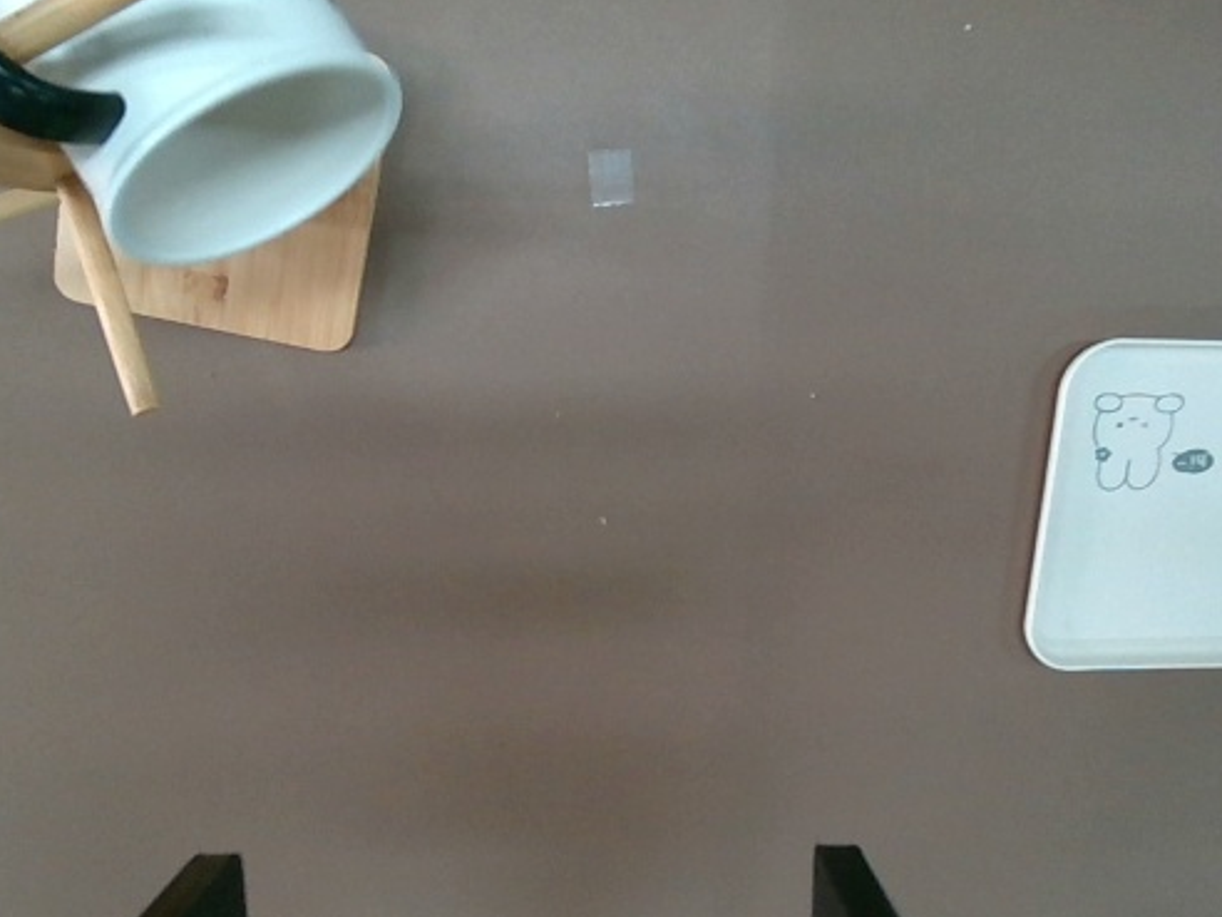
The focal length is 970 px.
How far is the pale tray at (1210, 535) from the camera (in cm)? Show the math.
True size ≈ 22.0 cm
Edges: (1204, 344), (1204, 667)
Size in pixels = 667 - 344 = 323 px
Distance from the camera = focal length · true size / size in pixels = 970 · 22.0 / 323 = 66.1 cm
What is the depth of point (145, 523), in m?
0.566
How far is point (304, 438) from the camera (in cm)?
56.1
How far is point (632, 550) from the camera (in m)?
0.597
